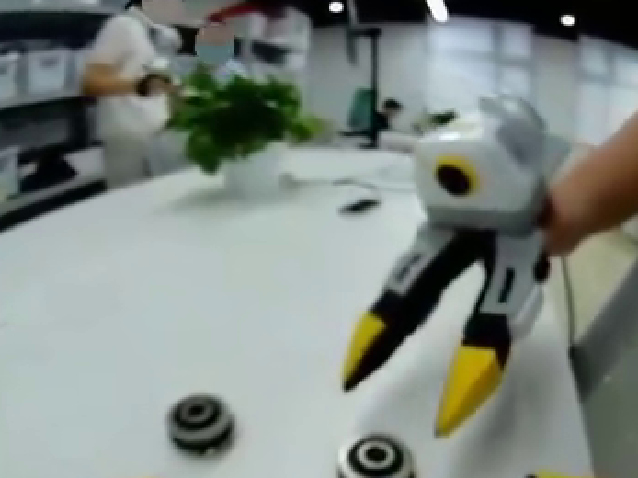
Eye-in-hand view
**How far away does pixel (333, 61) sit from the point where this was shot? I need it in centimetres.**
About 519.4cm from the camera.

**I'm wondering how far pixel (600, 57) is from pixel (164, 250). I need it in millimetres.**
5728mm or so.

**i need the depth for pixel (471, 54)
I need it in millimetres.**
4640mm.

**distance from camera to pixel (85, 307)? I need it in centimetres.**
Its depth is about 39.1cm.

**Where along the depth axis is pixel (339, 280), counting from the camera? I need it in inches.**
17.5in, roughly.

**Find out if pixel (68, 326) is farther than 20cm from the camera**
Yes.

